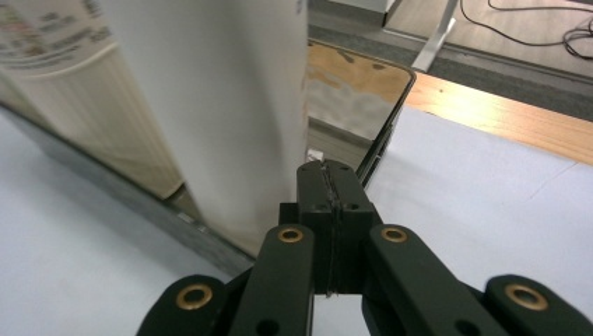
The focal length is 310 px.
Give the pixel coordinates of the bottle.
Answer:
(210, 105)

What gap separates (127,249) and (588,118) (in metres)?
1.501

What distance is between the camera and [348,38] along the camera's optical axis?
4.766 ft

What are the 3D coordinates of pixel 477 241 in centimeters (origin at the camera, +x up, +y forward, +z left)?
(-5.0, 20.3, -12.2)

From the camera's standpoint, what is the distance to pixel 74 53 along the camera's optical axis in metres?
0.129

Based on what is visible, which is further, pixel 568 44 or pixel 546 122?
pixel 568 44

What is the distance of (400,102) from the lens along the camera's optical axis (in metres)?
0.174

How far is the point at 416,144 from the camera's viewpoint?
253mm

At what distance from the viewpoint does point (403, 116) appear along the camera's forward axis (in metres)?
0.272

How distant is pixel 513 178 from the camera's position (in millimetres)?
231

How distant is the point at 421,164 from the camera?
0.240 metres

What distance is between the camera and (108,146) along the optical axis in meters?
0.167

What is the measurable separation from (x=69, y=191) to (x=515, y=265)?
32.3 centimetres

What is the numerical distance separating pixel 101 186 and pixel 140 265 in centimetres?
6.8

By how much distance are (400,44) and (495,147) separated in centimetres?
132.7

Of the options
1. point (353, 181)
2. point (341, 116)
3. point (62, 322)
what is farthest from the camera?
point (341, 116)

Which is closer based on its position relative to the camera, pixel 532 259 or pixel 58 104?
pixel 58 104

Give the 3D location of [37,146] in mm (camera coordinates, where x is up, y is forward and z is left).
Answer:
(19, 265, 227)
